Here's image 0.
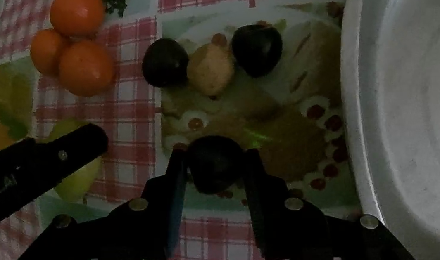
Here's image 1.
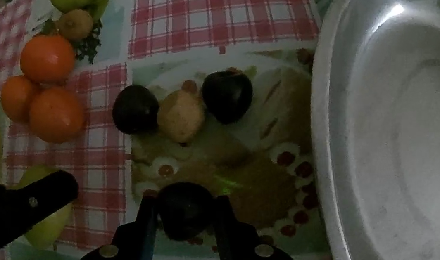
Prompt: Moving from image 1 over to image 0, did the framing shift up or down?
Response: down

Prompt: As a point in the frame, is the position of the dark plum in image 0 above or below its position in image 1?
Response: above

